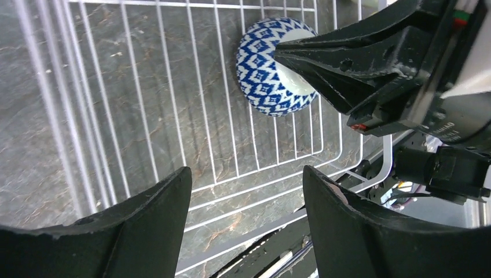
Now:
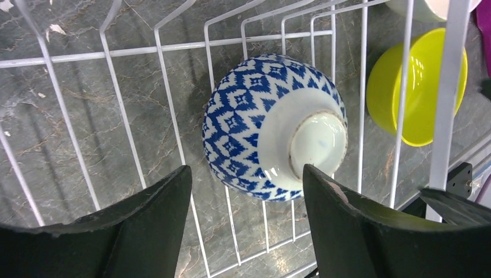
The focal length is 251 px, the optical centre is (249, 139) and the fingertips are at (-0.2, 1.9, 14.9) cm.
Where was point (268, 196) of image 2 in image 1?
[290, 103]
